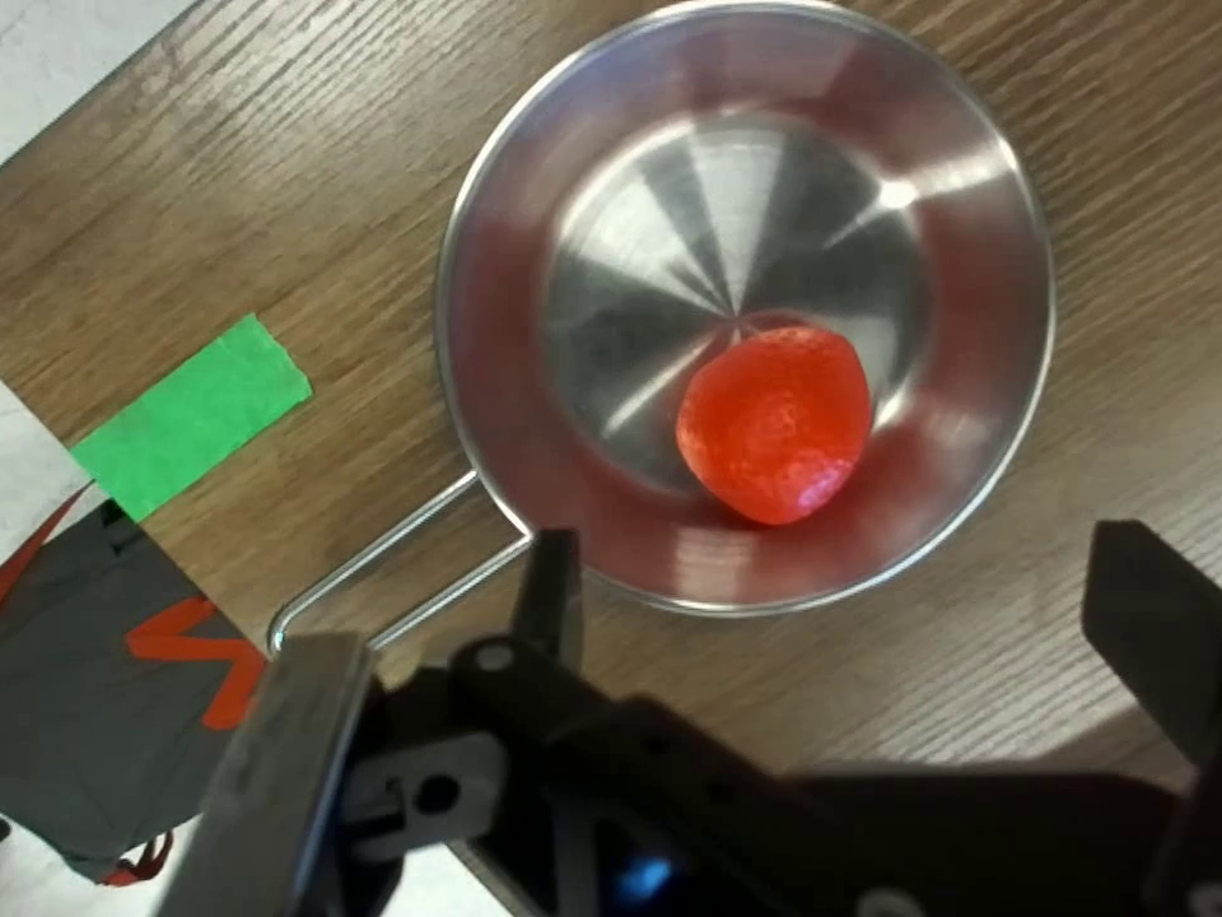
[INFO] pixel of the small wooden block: not in view
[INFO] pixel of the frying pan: x=735, y=229
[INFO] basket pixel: not in frame
